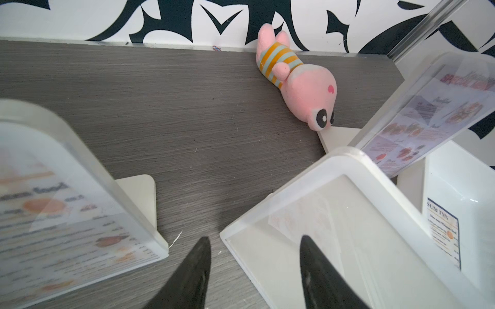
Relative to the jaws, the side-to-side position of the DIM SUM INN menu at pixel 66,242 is 0.125 m left.
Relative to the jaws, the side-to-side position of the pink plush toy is 0.093 m right.
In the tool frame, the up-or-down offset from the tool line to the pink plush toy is 0.045 m up.
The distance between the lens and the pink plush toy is 0.294 m.
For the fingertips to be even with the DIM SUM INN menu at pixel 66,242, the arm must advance 0.015 m.
